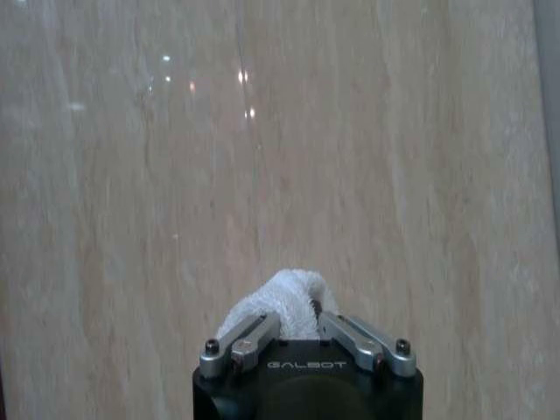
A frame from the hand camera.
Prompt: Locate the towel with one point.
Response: (282, 304)

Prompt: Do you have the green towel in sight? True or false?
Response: False

